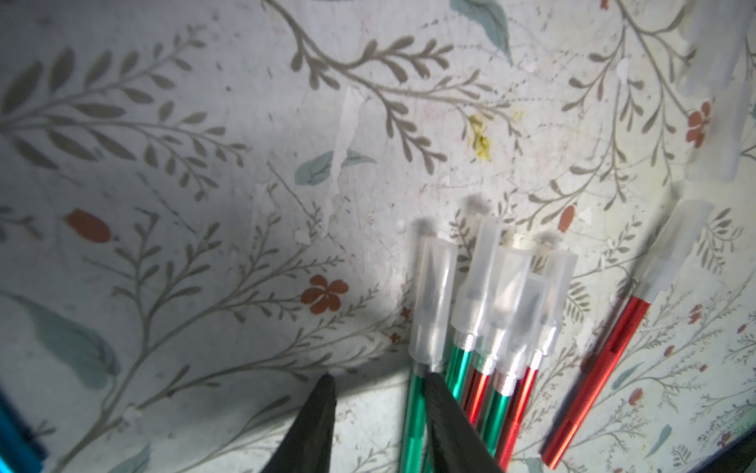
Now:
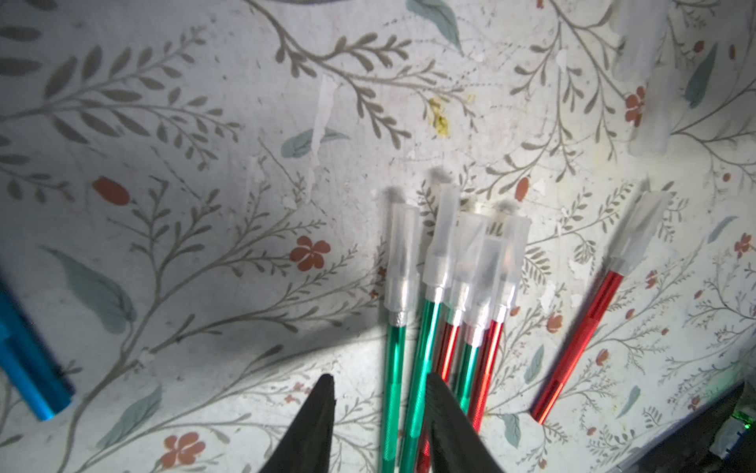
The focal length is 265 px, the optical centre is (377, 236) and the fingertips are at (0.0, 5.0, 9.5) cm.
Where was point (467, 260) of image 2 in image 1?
[504, 303]
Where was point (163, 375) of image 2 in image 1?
[152, 433]
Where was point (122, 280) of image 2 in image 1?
[102, 328]
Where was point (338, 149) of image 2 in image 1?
[361, 175]
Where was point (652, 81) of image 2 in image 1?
[719, 96]
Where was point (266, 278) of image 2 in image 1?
[273, 323]
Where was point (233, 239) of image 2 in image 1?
[236, 280]
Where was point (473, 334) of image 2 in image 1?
[503, 382]
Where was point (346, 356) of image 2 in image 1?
[360, 405]
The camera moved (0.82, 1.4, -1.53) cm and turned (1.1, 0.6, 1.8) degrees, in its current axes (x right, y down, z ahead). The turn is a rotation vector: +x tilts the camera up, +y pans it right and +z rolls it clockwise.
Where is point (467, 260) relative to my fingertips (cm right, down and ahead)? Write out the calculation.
Same point in image 1: (504, 303)
Lens distortion: small
Corrected for the turn = (504, 303) rotated by (-1.1, -0.6, -1.8) degrees = (503, 304)
Shift in y = 304 - 260 = 44 px
Pixels from centre = 304 - 236 = 68 px
Depth = (focal length * move down - pixels from centre * move ahead) / shift = (265 * 1.4 - 68 * (-1.53)) / 44 = (371 - (-104.04)) / 44 = 475.04 / 44 = 10.8 cm
Right of the camera = (x - centre x) * depth / focal length = (467 - 377) * 10.8 / 265 = 3.7 cm
Down from the camera = (y - centre y) * depth / focal length = (260 - 236) * 10.8 / 265 = 1.0 cm
From the fingertips = (right, down, depth) - fingertips = (3.7, 1.0, 10.8) - (0.0, 5.0, 9.5) = (3.7, -4.0, 1.3) cm
Between the fingers? no
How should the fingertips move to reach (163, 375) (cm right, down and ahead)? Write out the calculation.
Same point in image 1: (152, 433)
Lens distortion: small
Corrected for the turn = (152, 433) rotated by (-1.1, -0.6, -1.8) degrees = (150, 450)
Shift in y = 450 - 375 = 75 px
Pixels from centre = 450 - 236 = 214 px
Depth = (focal length * move down - pixels from centre * move ahead) / shift = (265 * 1.4 - 214 * (-1.53)) / 75 = (371 - (-327.42)) / 75 = 698.42 / 75 = 9.3 cm
Right of the camera ≈ -7.5 cm
Down from the camera ≈ 4.6 cm
From the fingertips = (right, down, depth) - fingertips = (-7.5, 4.6, 9.3) - (0.0, 5.0, 9.5) = (-7.5, -0.4, -0.2) cm
Between the fingers? no
